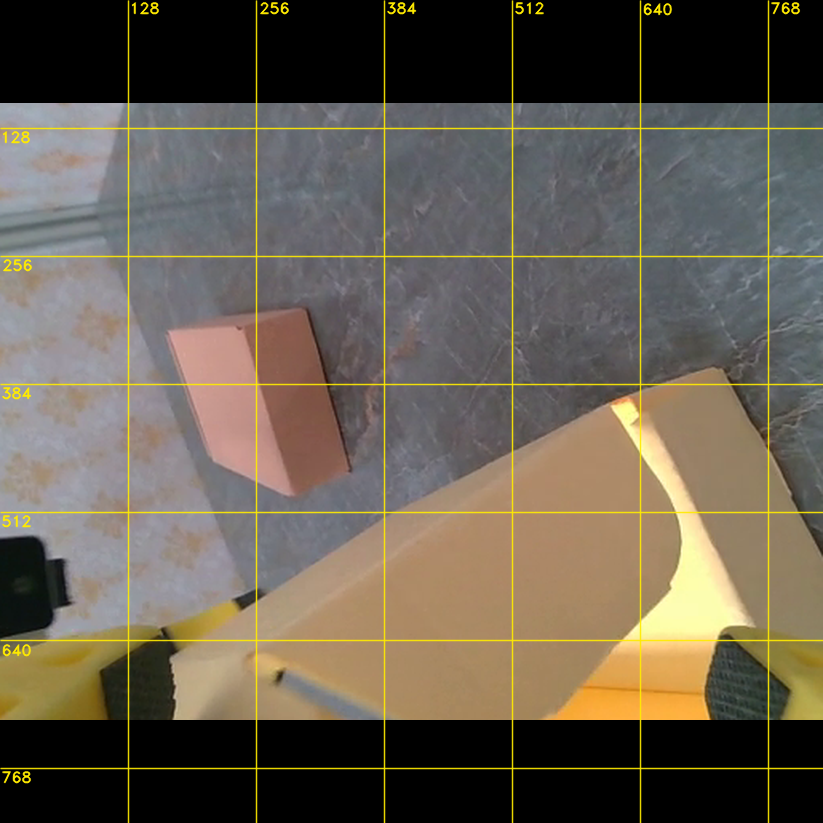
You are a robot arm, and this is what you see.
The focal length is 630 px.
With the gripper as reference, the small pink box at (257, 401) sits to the left.
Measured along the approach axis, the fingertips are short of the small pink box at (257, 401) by 24.9 centimeters.
